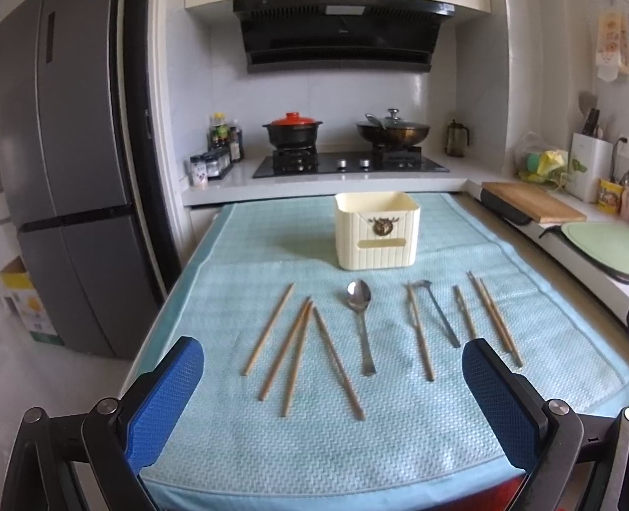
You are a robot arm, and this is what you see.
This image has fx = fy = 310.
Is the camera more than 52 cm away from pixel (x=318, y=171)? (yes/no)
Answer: Yes.
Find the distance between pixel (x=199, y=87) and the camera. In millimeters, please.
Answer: Pixel (x=199, y=87) sits about 1154 mm away.
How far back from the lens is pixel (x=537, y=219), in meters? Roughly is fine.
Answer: 0.65 m from the camera.
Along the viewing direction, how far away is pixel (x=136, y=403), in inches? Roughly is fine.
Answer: 3 in from the camera.
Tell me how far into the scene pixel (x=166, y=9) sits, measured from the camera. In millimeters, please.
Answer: Close to 695 mm.
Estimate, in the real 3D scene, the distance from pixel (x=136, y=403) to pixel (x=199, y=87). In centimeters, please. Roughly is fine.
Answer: It's about 141 cm.
